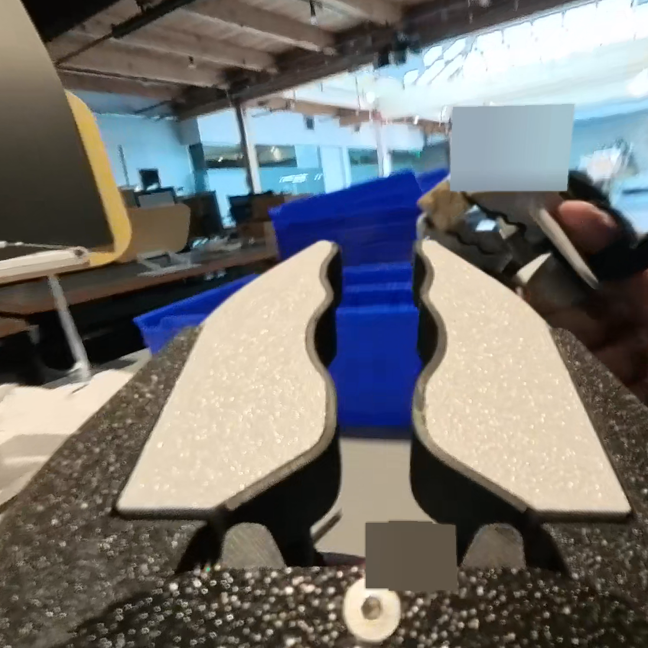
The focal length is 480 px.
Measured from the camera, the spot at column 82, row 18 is 336.7 cm away.
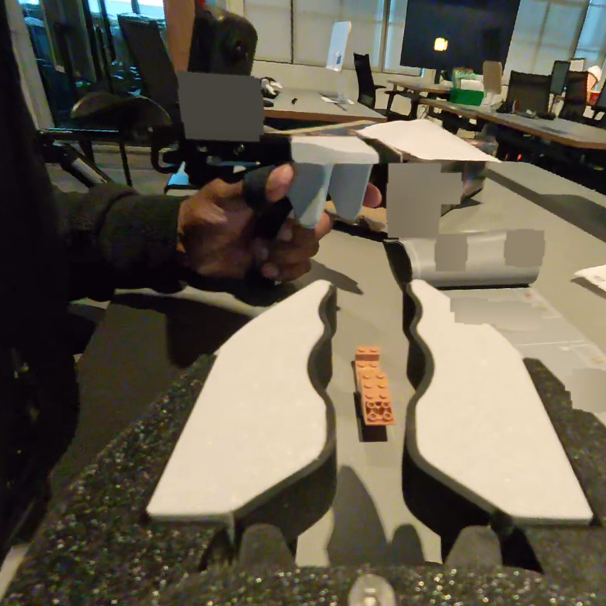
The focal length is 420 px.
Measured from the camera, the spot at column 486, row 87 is 341.3 cm away.
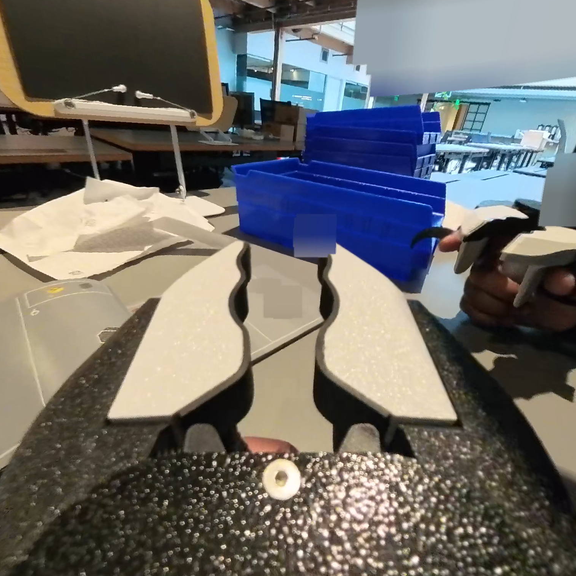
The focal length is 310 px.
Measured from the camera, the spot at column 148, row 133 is 195.6 cm away.
